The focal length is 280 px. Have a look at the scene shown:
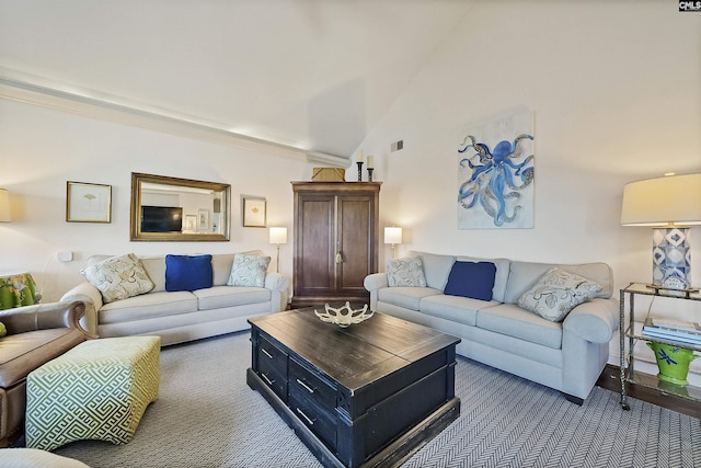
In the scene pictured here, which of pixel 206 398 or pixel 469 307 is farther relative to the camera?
pixel 469 307

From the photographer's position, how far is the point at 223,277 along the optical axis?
11.5 feet

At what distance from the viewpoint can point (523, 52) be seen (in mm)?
3043

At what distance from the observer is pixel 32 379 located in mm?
1399

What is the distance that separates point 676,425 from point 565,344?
66 cm

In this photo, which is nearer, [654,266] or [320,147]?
[654,266]

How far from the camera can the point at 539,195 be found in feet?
9.71

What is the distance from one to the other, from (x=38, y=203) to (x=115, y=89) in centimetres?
143

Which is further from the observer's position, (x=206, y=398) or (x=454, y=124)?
(x=454, y=124)

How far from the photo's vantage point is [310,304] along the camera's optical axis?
406cm

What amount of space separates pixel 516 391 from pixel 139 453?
2.42 m

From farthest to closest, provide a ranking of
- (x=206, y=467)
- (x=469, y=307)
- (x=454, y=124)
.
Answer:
(x=454, y=124) > (x=469, y=307) > (x=206, y=467)

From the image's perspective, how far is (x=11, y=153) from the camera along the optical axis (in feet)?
8.99

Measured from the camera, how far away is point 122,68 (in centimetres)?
287

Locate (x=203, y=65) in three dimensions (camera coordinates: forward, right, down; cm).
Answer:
(309, -163, -187)

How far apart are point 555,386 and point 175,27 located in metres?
4.45

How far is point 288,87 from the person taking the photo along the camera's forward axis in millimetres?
3680

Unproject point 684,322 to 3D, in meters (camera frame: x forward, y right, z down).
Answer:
(2.16, 2.59, 0.69)

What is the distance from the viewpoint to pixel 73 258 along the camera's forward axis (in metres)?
3.03

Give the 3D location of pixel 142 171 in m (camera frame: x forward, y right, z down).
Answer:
(3.43, -2.56, -0.77)

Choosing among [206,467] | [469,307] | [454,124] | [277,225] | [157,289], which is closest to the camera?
[206,467]

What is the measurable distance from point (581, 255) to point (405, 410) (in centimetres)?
240

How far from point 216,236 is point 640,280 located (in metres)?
4.70
